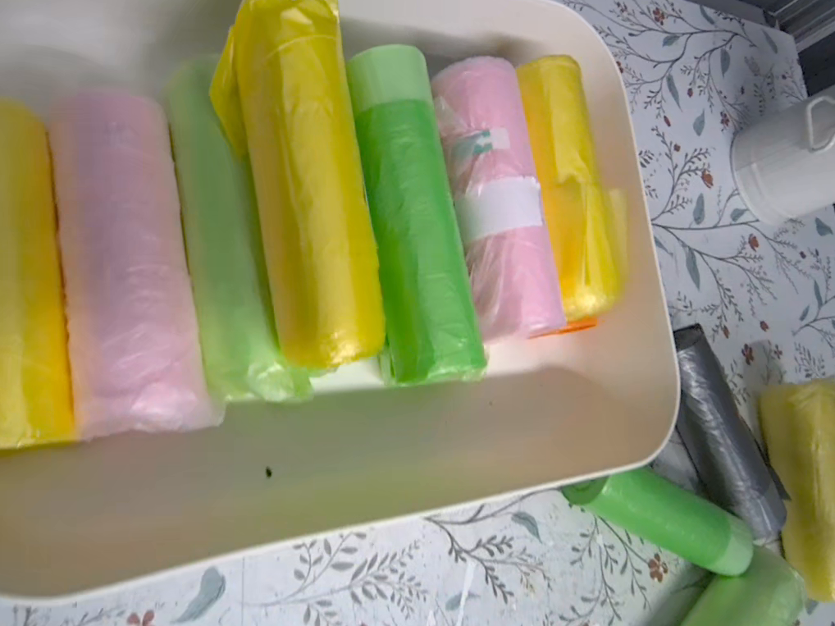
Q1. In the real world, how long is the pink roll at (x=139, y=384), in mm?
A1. roughly 134 mm

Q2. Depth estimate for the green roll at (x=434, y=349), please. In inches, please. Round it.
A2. roughly 10 in

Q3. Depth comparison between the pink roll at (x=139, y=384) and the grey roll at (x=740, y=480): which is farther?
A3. the grey roll

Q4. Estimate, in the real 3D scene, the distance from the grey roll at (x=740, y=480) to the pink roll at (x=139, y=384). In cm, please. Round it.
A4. roughly 40 cm

